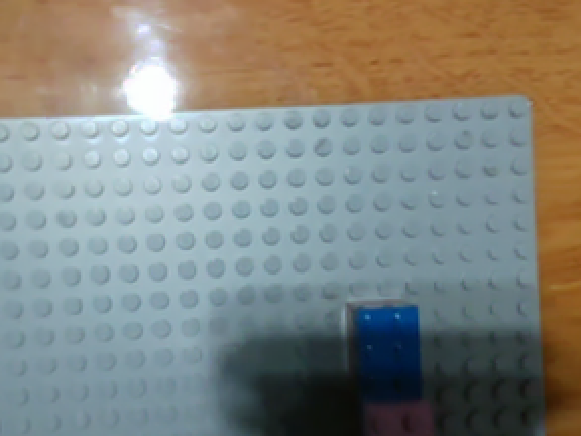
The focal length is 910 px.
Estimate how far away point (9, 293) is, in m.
0.25
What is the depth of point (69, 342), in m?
0.25
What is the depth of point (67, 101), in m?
0.25
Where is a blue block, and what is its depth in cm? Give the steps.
Pixel: (390, 372)
Endpoints: (358, 355), (418, 352)
Size in the image = sqrt((418 - 358)^2 + (355 - 352)^2) = 60 px
Actual size: about 1.5 cm
Depth = focal length * actual size / size in the image = 910 * 1.5 / 60 = 22.8 cm
